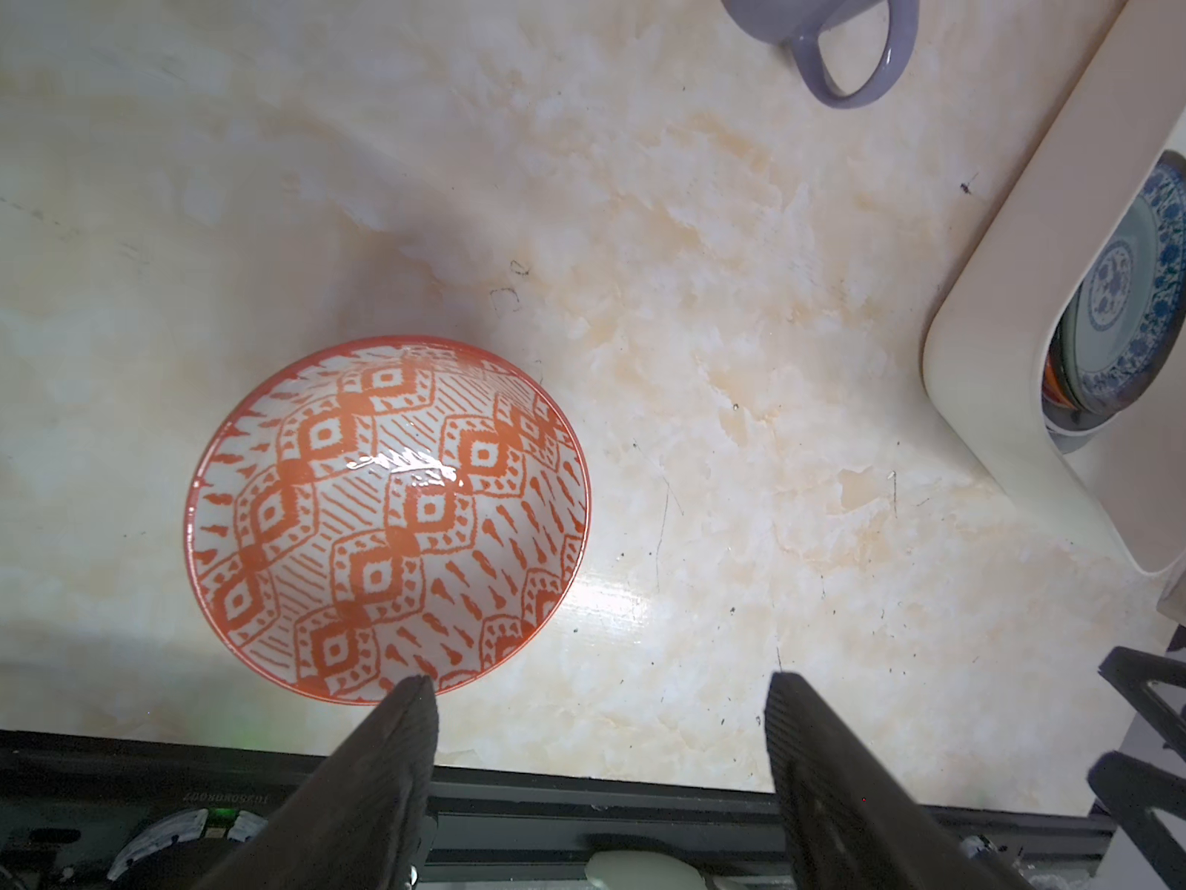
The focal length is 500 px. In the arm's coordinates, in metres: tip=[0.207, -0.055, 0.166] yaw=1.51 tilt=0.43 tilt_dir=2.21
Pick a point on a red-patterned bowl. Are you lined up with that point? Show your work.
Red-patterned bowl: pixel (388, 526)
Going straight down, the gripper lands at: (497, 521)
Error right in the picture ≈ -0.039 m
Error up in the picture ≈ -0.001 m
Picture right, in the arm's axes = (cos(yaw), sin(yaw)) = (cos(1.51), sin(1.51)) = (0.061, 0.998)
Picture up, in the arm's axes = (-sin(yaw), cos(yaw)) = (-0.998, 0.061)
Move = error right * picture right + error up * picture up = -0.039 * (0.061, 0.998) + (-0.001) * (-0.998, 0.061) = (-0.001, -0.039) m
Target = tip + move = (0.207, -0.055) + (-0.001, -0.039) = (0.206, -0.094) m
Length of the move = sqrt((-0.001)^2 + (-0.039)^2) = 0.039 m
Lined up (within 0.02 m)? 0.039 >= 0.02, so no
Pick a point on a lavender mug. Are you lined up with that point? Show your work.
Lavender mug: pixel (774, 29)
Going straight down, the gripper lands at: (497, 521)
Error right in the picture ≈ 0.147 m
Error up in the picture ≈ 0.198 m
Picture right, in the arm's axes = (cos(yaw), sin(yaw)) = (cos(1.51), sin(1.51)) = (0.061, 0.998)
Picture up, in the arm's axes = (-sin(yaw), cos(yaw)) = (-0.998, 0.061)
Move = error right * picture right + error up * picture up = 0.147 * (0.061, 0.998) + 0.198 * (-0.998, 0.061) = (-0.189, 0.159) m
Target = tip + move = (0.207, -0.055) + (-0.189, 0.159) = (0.018, 0.104) m
Length of the move = sqrt((-0.189)^2 + 0.159^2) = 0.247 m
Lined up (within 0.02 m)? 0.247 >= 0.02, so no
